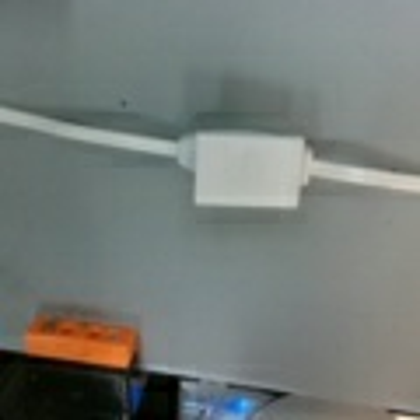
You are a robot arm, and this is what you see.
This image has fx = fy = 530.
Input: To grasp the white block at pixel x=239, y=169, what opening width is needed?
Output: Roughly 3.0 centimeters.
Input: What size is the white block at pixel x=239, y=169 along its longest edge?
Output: Around 4.3 centimeters long.
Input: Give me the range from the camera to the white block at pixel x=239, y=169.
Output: It's 21.6 centimeters away.
